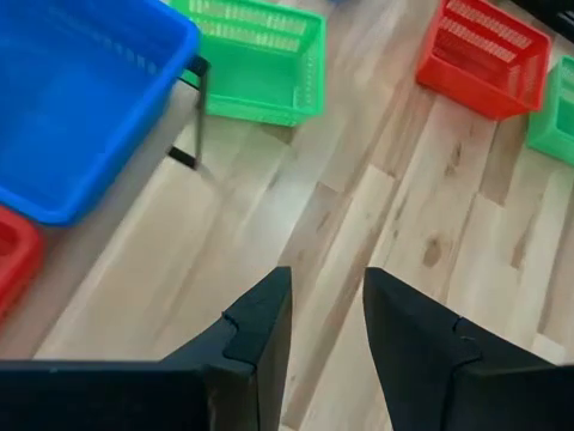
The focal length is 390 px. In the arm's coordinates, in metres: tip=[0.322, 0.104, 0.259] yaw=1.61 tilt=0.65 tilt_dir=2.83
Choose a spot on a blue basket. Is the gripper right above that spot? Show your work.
Blue basket: at (46, 73)
Where the gripper would land: (239, 309)
Error right in the image ≈ -0.132 m
Error up in the image ≈ 0.129 m
Image right, in the arm's axes = (cos(yaw), sin(yaw)) = (cos(1.61), sin(1.61)) = (-0.039, 0.999)
Image up, in the arm's axes = (-sin(yaw), cos(yaw)) = (-0.999, -0.039)
Move = error right * image right + error up * image up = -0.132 * (-0.039, 0.999) + 0.129 * (-0.999, -0.039) = (-0.124, -0.137) m
New position = tip + move = (0.322, 0.104) + (-0.124, -0.137) = (0.198, -0.033) m
Length of the move = sqrt((-0.124)^2 + (-0.137)^2) = 0.185 m
Lined up (within 0.02 m)? 0.185 >= 0.02, so no
